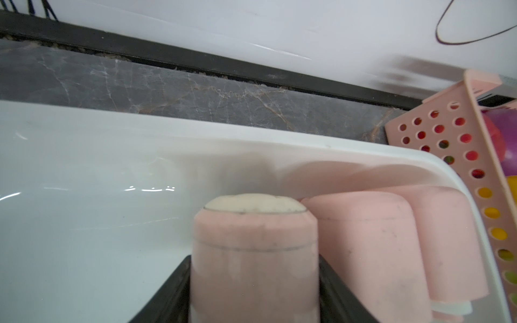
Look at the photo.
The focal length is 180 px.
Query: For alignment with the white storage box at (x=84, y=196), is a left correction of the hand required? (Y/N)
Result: Y
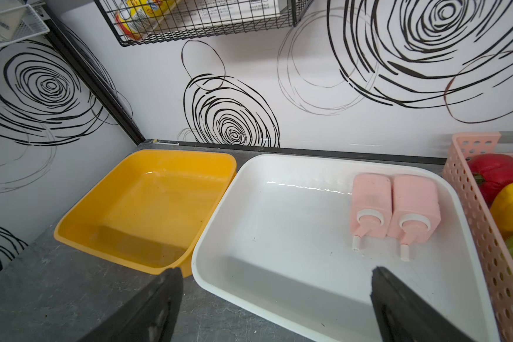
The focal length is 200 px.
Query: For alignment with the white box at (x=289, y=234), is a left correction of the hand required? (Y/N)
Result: N
